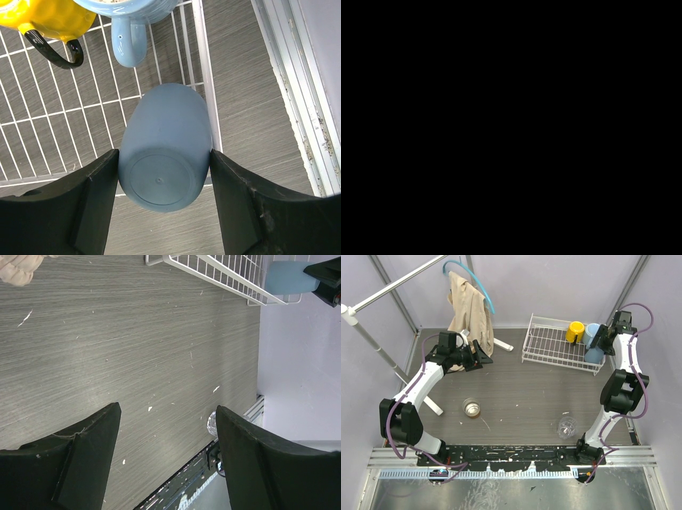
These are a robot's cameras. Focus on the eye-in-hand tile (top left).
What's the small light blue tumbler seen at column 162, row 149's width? 5.7 centimetres.
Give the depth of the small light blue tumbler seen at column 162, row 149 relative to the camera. 11.7 centimetres.
